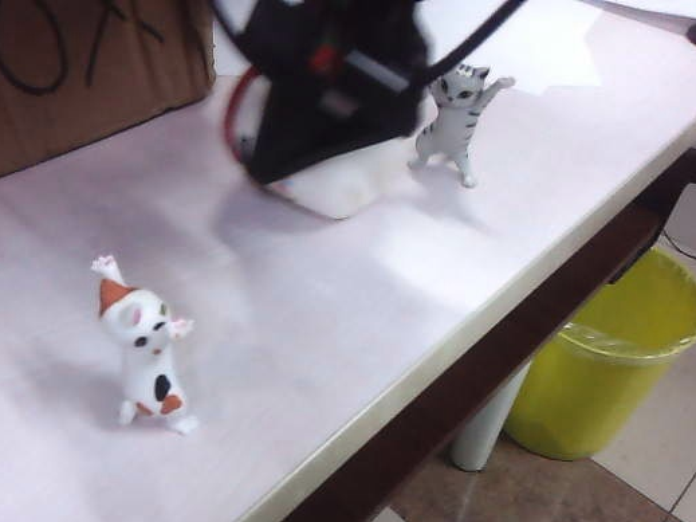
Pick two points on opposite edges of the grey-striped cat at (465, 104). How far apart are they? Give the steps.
Real size ≈ 4.2 cm
Edges: (445, 156), (480, 67)
Size in the image = √((480 - 445)² + (156 - 67)²) = 96 px
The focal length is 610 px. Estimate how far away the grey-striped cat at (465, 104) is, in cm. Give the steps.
Depth = focal length × real size / size in the image = 610 × 4.2 / 96 = 26.7 cm
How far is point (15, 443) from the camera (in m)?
0.203
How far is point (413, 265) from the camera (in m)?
0.254
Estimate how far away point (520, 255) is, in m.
0.255
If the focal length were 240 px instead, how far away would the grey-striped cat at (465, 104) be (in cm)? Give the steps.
Depth = focal length × real size / size in the image = 240 × 4.2 / 96 = 10.5 cm
